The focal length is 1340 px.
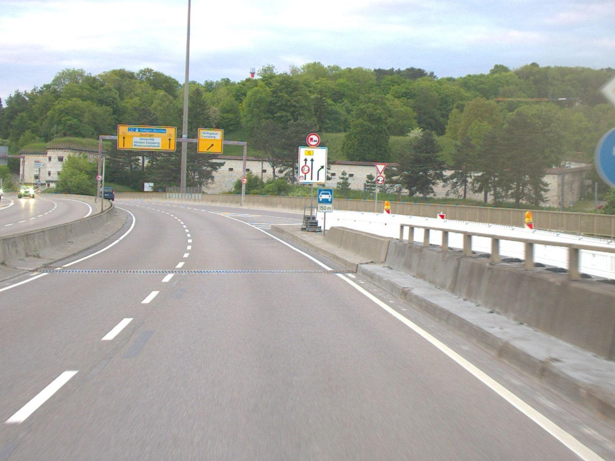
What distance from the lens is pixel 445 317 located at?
18.7 metres

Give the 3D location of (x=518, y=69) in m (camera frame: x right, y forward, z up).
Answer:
(1.89, 12.00, 1.43)

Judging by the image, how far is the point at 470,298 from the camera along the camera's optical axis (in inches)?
805

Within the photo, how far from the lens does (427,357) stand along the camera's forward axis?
14.0 m

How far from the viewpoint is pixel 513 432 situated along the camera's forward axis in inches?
366

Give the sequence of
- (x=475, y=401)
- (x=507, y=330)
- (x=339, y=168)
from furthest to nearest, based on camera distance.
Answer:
(x=339, y=168) → (x=507, y=330) → (x=475, y=401)

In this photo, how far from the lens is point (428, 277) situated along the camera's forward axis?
25.6 metres

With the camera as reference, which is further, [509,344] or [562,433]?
[509,344]

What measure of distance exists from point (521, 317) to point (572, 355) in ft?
12.6

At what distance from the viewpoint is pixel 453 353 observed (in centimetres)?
1439

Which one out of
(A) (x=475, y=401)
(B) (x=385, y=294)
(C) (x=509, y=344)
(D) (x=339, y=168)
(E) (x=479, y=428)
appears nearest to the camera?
(E) (x=479, y=428)

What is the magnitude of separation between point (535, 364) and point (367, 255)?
943 inches

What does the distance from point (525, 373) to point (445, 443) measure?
4000 mm

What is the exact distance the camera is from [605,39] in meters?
11.8

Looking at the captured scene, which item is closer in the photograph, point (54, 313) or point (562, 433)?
point (562, 433)

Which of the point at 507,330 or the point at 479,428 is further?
the point at 507,330

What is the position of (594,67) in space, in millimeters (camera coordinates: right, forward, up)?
(2541, 11898, 1433)

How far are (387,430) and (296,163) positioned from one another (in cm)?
4953

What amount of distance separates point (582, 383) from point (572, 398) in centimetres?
26

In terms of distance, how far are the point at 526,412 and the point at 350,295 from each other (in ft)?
44.2

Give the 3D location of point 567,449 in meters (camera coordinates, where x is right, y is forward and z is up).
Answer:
(1.69, 8.69, -1.41)

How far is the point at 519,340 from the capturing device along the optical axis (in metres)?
14.1

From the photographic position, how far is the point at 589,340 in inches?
518
